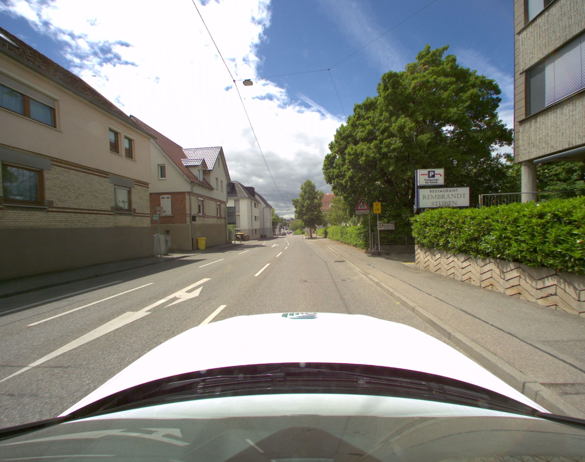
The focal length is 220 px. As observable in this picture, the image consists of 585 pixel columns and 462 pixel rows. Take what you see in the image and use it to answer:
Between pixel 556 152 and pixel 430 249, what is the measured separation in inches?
187

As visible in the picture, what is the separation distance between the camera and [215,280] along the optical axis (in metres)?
6.84

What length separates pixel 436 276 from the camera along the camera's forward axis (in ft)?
20.7

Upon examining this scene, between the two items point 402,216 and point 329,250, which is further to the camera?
point 329,250

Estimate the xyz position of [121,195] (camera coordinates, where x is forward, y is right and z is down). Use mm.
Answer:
(12505, -10008, -1963)

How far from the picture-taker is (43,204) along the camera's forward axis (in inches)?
334

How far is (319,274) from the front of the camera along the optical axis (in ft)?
25.0

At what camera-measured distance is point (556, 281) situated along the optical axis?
3542 millimetres

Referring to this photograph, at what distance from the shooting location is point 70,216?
368 inches

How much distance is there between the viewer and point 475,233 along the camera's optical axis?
198 inches

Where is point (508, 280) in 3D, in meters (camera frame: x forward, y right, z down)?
(4.38, 4.23, 1.01)

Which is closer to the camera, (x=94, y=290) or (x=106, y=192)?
(x=94, y=290)

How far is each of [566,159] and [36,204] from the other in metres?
19.2

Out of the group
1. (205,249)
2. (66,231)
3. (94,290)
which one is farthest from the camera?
(205,249)

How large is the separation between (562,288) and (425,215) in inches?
154

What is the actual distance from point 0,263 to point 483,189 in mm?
20651

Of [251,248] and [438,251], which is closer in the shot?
[438,251]

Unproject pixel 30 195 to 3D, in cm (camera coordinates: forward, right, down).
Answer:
(834, -1014, -129)

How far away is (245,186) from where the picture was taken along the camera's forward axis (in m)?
49.3

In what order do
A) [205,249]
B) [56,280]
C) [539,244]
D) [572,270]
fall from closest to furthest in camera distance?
[572,270] < [539,244] < [56,280] < [205,249]

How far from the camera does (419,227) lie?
7301 millimetres

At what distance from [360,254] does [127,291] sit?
10.4 m

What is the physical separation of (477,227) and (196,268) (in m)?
9.63
